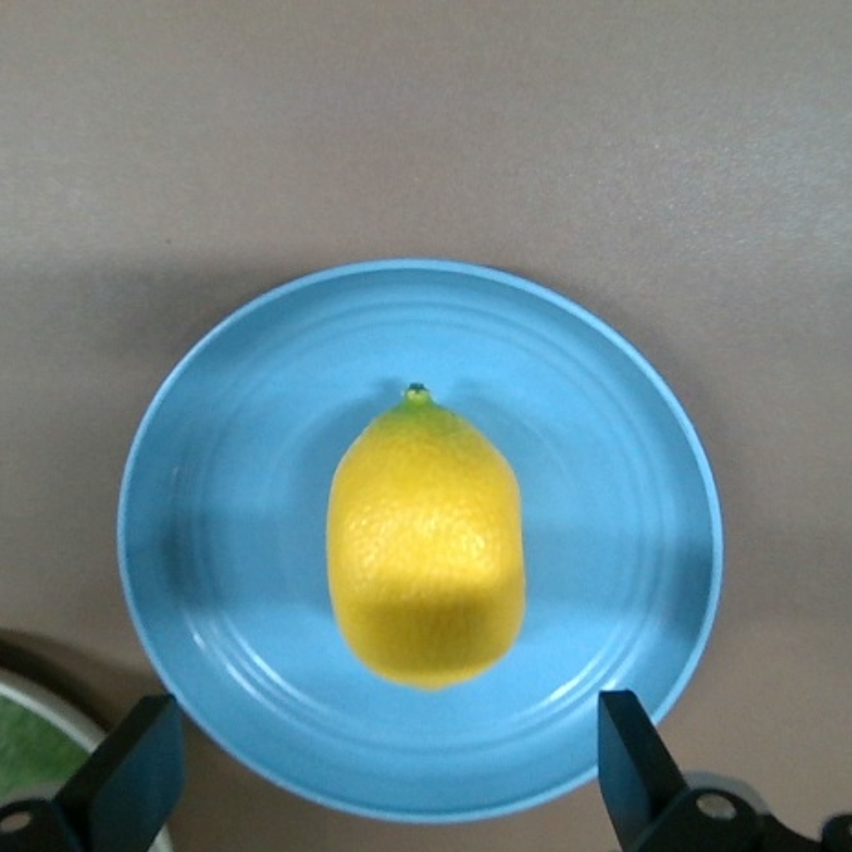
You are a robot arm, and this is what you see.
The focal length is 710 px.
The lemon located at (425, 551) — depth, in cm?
The depth is 19.2 cm.

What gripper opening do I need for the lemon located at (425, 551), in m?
0.055 m

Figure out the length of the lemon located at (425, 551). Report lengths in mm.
I'd guess 89 mm.

